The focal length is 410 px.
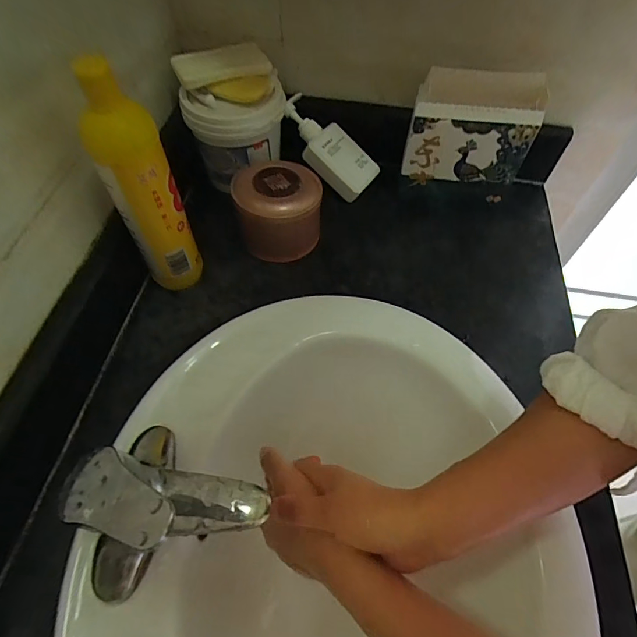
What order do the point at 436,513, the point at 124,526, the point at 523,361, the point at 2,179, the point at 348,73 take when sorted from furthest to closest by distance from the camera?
1. the point at 348,73
2. the point at 523,361
3. the point at 2,179
4. the point at 436,513
5. the point at 124,526

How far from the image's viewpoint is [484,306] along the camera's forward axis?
1.541 feet

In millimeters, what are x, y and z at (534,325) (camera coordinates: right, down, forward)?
(241, 8, 454)

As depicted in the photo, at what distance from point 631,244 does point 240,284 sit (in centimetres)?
78.8

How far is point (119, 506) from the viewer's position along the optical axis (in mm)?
230

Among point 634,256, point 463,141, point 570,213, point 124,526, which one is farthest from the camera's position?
point 634,256

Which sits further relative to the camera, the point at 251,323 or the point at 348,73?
the point at 348,73

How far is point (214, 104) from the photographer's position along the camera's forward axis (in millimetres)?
483

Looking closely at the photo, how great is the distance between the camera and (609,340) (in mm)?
282

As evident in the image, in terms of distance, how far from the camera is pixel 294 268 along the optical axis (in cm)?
49.4

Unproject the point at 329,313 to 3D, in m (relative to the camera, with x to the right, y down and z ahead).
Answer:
(0.013, -0.006, 0.453)

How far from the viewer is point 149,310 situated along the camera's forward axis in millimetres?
460

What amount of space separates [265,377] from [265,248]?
0.153m

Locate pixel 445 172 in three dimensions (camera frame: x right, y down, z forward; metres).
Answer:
(0.164, -0.188, 0.525)

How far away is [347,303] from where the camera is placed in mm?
462

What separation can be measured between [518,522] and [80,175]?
0.451 m

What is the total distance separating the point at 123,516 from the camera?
0.733 feet

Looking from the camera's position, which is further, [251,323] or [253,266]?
[253,266]

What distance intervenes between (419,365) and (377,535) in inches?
7.70

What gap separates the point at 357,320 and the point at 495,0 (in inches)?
15.38

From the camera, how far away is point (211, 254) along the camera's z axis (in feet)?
1.673

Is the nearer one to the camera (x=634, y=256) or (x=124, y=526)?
(x=124, y=526)

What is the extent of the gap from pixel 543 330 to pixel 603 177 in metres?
0.352
